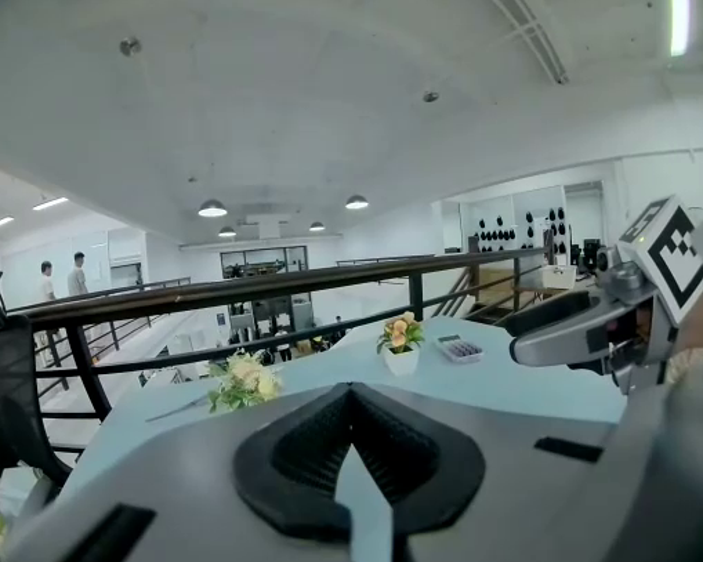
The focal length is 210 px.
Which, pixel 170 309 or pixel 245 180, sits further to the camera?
pixel 245 180

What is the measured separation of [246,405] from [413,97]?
391.0 centimetres

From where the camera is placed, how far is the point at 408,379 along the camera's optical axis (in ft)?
1.498

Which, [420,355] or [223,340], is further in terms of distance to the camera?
[223,340]

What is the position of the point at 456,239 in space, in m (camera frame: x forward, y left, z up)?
(4.751, -2.566, 1.007)

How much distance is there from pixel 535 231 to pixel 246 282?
5.335m

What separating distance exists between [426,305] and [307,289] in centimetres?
61.5

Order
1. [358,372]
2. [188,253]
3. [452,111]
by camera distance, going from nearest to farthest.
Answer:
[358,372] < [452,111] < [188,253]

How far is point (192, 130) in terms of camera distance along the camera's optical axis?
229.0cm

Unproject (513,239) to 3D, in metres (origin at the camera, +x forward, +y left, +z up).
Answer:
(4.099, -3.736, 0.945)

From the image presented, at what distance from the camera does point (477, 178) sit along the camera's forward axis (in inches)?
126.70

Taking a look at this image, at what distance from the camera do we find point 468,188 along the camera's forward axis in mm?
3418

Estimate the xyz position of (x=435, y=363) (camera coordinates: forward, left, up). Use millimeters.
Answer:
(509, -221, -218)

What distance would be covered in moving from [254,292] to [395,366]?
1.558 feet

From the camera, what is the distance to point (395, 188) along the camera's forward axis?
15.252 ft

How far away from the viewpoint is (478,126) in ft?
8.640

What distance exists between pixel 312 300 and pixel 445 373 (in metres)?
7.657

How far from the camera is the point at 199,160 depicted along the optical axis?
3.014 meters

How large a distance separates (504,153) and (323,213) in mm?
5224

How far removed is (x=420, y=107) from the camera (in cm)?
270.4

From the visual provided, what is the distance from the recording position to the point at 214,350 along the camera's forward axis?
0.594 meters

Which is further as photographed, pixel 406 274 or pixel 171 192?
pixel 171 192

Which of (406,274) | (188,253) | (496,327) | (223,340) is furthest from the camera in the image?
(223,340)
